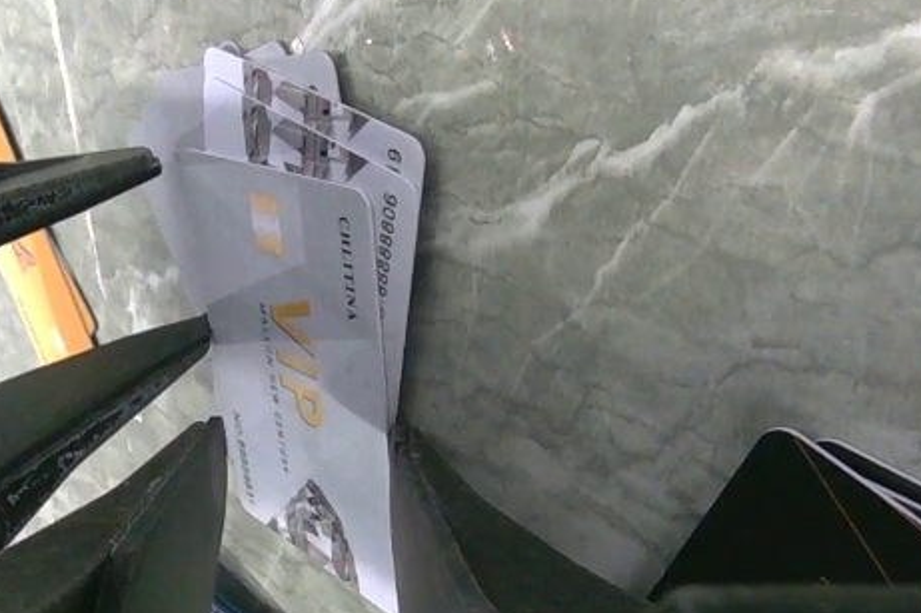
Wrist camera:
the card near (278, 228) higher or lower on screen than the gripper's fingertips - higher
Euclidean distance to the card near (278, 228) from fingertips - 38 mm
